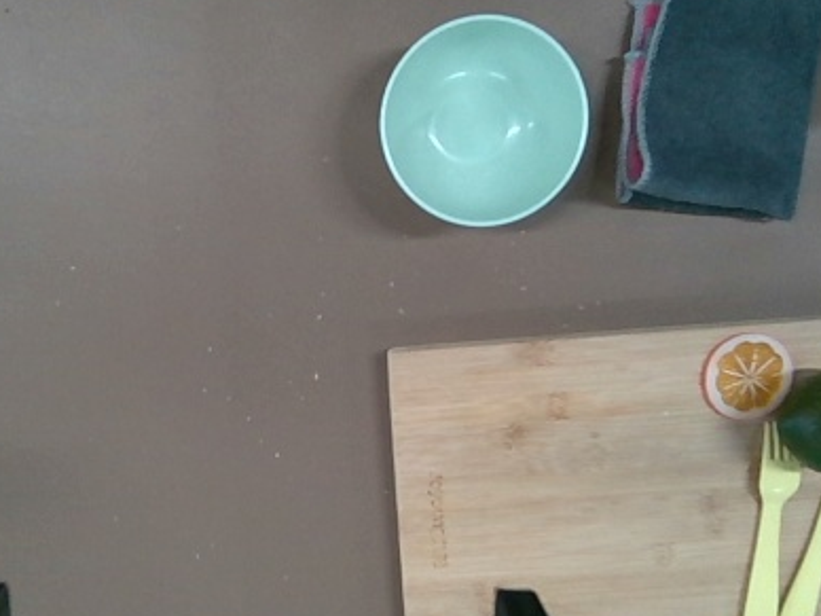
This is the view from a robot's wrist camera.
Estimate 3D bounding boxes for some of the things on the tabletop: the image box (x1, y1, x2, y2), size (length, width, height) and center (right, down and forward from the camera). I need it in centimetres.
1. mint green bowl: [381, 15, 588, 227]; [11.8, 11.5, 4.9]; [4.1, -11.2, 51.0] cm

